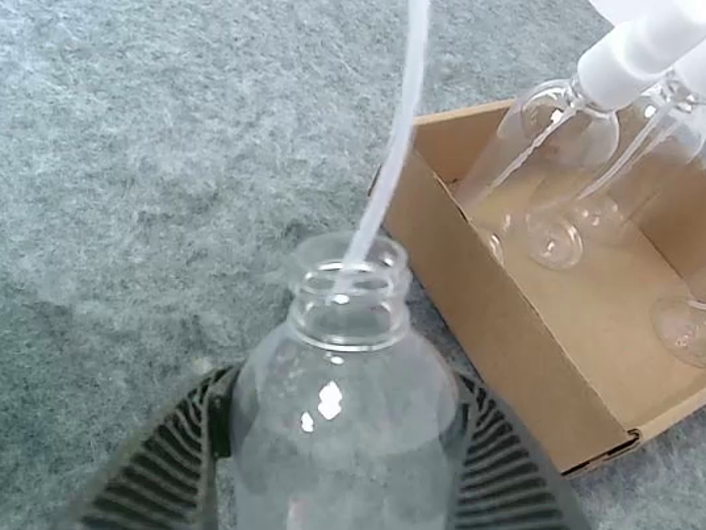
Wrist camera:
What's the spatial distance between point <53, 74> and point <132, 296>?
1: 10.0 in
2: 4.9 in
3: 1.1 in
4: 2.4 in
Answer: 2
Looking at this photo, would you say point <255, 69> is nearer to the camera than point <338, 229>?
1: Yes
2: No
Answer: 2
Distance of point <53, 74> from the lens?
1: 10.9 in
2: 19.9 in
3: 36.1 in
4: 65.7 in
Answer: 1
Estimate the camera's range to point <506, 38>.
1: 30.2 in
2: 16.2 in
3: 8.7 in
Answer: 2
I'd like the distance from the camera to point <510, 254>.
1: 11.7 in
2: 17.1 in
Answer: 1
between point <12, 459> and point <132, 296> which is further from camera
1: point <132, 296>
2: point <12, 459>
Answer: 1
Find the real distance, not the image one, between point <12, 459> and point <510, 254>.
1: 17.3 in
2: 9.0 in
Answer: 2
